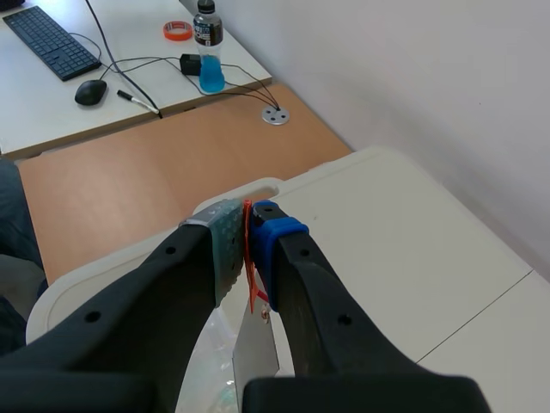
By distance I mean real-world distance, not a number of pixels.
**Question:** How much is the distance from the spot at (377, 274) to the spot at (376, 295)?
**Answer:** 2.6 centimeters.

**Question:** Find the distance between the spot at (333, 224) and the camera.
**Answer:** 44.0 centimeters.

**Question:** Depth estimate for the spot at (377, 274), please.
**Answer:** 40.2 centimeters.

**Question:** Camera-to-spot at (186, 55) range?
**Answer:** 92.7 centimeters.

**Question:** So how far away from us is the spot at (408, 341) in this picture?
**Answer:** 35.8 centimeters.

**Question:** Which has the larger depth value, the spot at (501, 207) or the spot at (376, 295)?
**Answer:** The spot at (501, 207).

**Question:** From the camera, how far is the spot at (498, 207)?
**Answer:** 57.7 centimeters.

